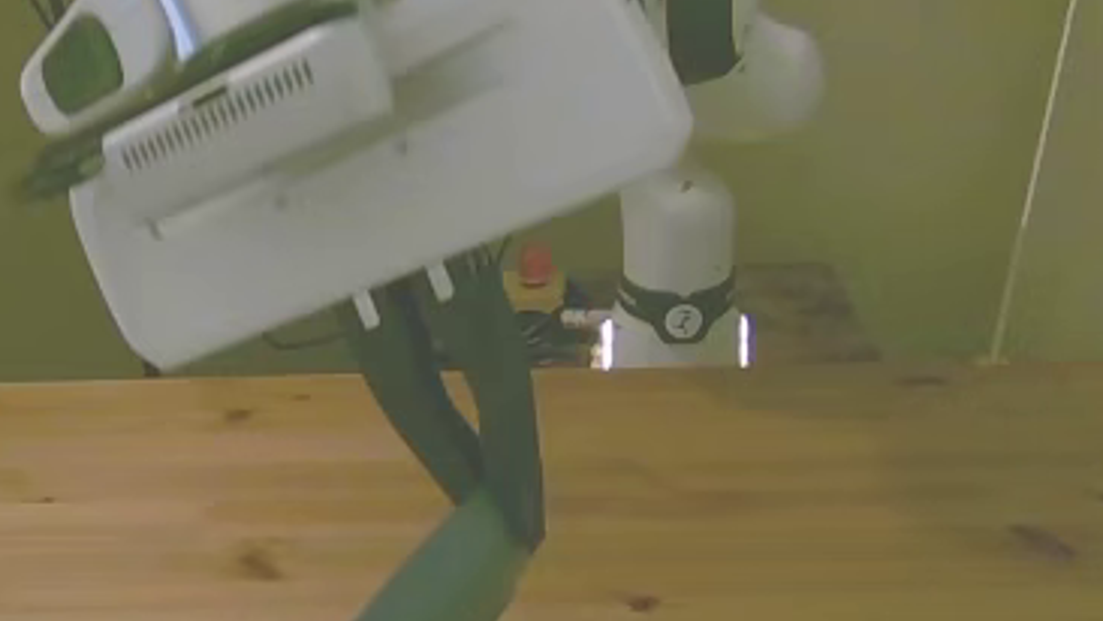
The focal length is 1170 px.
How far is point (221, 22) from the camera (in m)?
0.322
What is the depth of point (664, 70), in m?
0.337
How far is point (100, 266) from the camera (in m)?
0.387
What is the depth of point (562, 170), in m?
0.331
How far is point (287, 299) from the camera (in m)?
0.374
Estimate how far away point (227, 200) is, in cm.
37.2
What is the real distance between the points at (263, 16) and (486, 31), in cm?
6.1
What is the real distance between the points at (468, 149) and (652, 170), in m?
0.054
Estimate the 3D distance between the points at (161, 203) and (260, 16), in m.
0.084
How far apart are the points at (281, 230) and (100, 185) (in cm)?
6.2
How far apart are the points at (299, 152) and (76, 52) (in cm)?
7.2
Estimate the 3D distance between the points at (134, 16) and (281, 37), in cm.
4.4
